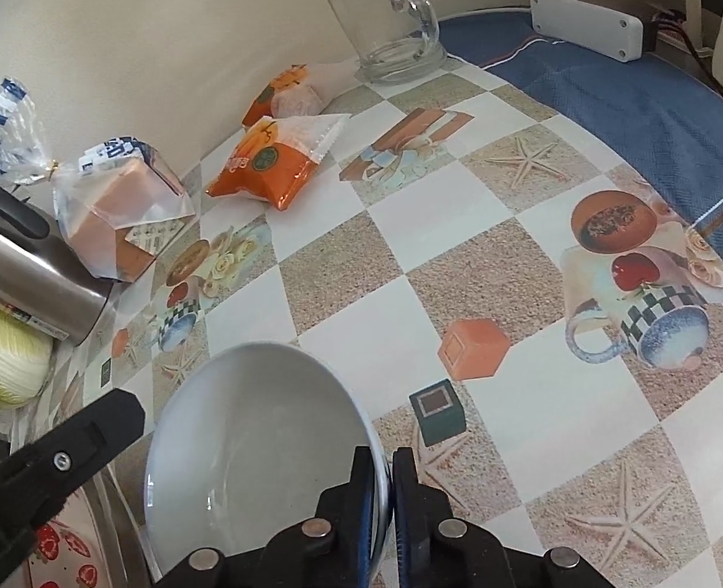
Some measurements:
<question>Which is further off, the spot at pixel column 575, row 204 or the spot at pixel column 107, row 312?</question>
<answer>the spot at pixel column 107, row 312</answer>
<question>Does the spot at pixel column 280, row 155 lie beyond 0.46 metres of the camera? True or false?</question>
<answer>false</answer>
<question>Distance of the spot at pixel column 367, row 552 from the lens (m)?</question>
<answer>0.065 metres</answer>
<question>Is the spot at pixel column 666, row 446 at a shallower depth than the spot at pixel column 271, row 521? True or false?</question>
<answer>true</answer>
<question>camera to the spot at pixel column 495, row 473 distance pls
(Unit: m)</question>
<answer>0.121 metres</answer>
